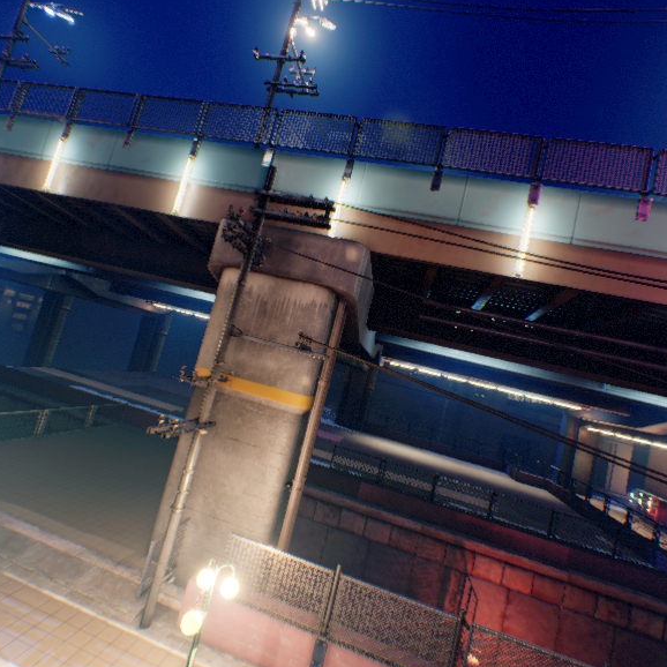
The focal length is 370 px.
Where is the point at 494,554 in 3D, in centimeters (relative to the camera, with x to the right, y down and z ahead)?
(686, 942, 1613)

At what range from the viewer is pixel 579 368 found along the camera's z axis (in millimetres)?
12194

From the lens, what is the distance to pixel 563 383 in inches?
682

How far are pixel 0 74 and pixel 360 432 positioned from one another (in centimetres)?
3548

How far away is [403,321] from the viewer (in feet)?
43.5

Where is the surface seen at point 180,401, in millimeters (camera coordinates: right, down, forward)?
(-12627, 5524, 30275)

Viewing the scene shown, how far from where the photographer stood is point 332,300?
31.6 ft

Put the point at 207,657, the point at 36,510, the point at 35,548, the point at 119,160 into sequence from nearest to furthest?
the point at 207,657 → the point at 35,548 → the point at 36,510 → the point at 119,160

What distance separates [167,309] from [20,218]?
90.6 feet

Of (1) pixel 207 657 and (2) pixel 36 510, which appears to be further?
(2) pixel 36 510

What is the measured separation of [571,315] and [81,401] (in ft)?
78.5

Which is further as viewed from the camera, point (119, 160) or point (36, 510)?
point (119, 160)

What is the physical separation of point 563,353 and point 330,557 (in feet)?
43.9

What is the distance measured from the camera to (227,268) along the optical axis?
10089 mm

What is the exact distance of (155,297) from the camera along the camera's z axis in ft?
110

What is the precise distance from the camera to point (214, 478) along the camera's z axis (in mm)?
9400

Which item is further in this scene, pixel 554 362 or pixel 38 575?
pixel 554 362

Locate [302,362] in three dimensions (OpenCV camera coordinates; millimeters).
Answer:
(-785, 735, 9384)

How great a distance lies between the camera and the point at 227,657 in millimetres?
7243

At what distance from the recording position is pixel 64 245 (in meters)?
16.0

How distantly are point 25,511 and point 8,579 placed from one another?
2652mm

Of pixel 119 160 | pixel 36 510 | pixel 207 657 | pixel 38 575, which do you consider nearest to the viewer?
pixel 207 657

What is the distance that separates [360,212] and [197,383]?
651 cm
